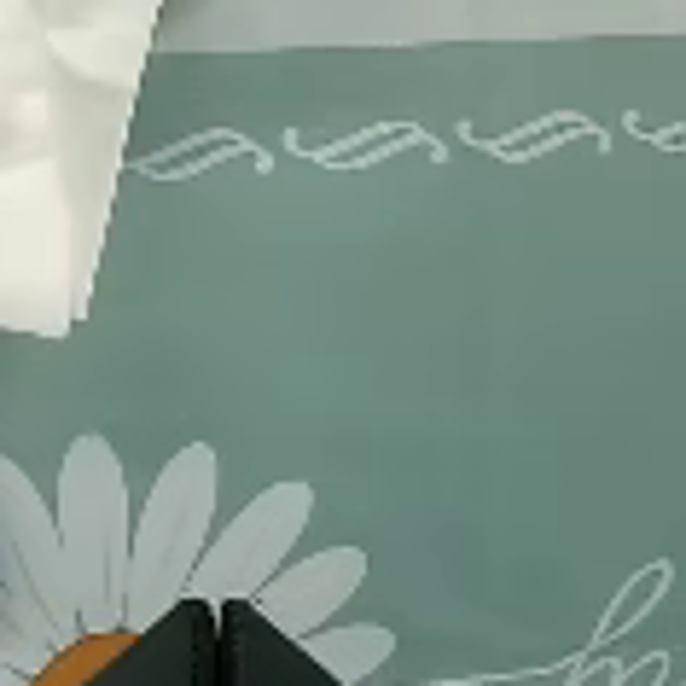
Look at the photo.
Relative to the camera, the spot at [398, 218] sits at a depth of 0.286 m.
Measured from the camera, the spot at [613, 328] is 0.300 m away.
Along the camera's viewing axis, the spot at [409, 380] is 0.292 m out.
